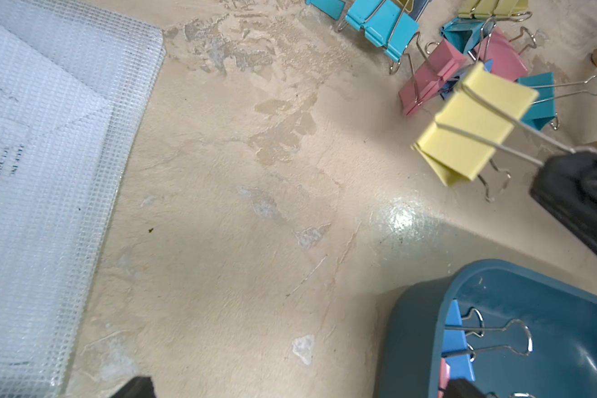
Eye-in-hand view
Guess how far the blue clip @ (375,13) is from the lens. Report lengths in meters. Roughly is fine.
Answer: 0.22 m.
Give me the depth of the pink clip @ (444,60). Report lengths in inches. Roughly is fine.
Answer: 9 in.
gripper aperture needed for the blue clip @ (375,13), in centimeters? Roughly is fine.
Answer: 3 cm.
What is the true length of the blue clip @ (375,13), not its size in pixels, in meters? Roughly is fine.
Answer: 0.05 m.
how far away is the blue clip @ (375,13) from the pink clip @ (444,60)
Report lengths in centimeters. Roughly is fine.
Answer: 6 cm.
